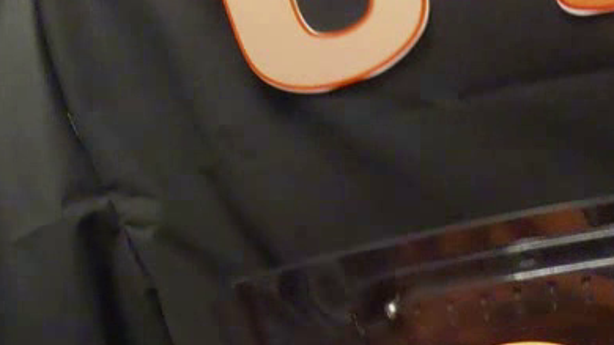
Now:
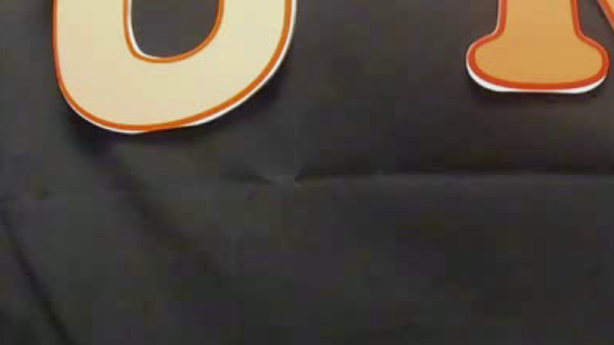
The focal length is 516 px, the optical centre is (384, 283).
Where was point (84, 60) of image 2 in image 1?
[267, 45]
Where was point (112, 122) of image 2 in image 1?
[306, 85]
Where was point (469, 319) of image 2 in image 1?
[609, 183]
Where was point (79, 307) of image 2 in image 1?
[298, 235]
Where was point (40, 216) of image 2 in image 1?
[253, 169]
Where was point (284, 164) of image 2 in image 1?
[446, 90]
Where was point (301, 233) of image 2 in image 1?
[472, 139]
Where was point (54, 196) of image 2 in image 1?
[263, 150]
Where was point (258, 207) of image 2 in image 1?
[437, 125]
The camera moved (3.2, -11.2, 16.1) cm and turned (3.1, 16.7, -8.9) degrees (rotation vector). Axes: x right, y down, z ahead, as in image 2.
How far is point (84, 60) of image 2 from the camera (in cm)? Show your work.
Same point in image 1: (267, 45)
Lens distortion: too large to triangulate
Estimated depth ≈ 43.1 cm
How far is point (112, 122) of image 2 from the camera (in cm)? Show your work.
Same point in image 1: (306, 85)
Lens distortion: too large to triangulate
Estimated depth ≈ 44.8 cm
